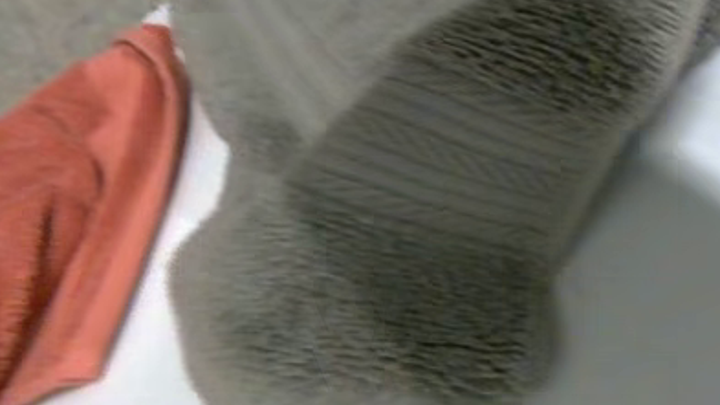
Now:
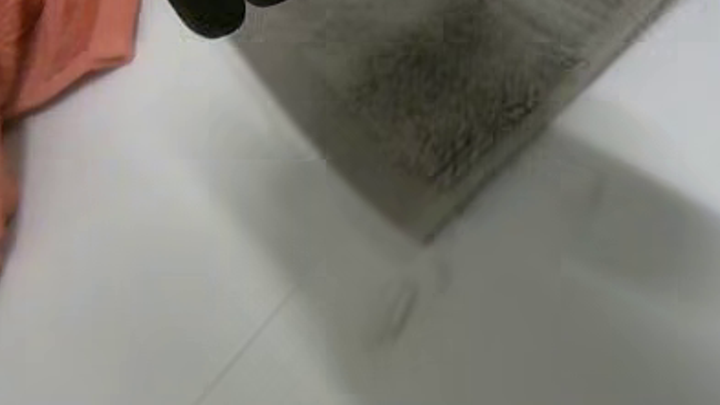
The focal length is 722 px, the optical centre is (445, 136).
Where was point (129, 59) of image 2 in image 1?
[95, 379]
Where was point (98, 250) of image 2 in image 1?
out of view
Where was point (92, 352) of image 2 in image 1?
out of view
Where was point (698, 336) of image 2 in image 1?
out of view
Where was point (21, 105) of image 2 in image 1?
out of view
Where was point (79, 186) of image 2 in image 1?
out of view
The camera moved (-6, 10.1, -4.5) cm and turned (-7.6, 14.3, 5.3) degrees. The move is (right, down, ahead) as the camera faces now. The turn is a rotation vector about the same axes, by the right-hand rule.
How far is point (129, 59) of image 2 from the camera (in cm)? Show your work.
Match in image 1: (95, 379)
Lens distortion: small
With the camera's turn undone = (95, 379) rotated by (7.6, -14.3, -5.3) degrees = (-117, 351)
Shift in y = 351 - 59 = 292 px
Pixels from centre = 351 - 136 = 215 px
Depth = (focal length * move down - pixels from centre * move ahead) / shift = (722 * 10.1 - 215 * (-4.5)) / 292 = (7292.2 - (-967.5)) / 292 = 8259.7 / 292 = 28.3 cm
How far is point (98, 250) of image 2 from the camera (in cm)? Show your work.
Match in image 1: out of view, so can't triangulate
Estimated depth ≈ 23.4 cm
